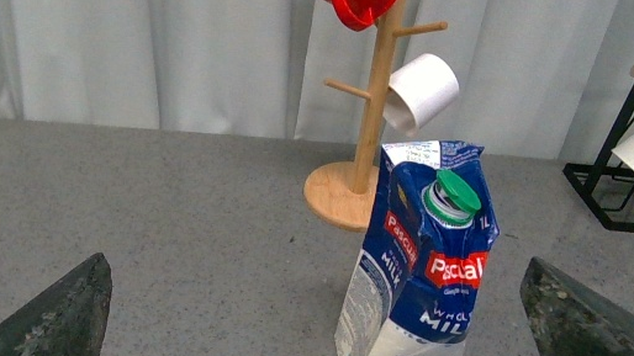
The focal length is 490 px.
Q: Should a rope on the cup be pulled leftwards to centre it in the frame? Answer in JSON.
A: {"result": "yes"}
Q: To move the cup away from the middle of the image, do I slide it right or left? Answer in JSON.
A: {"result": "right"}
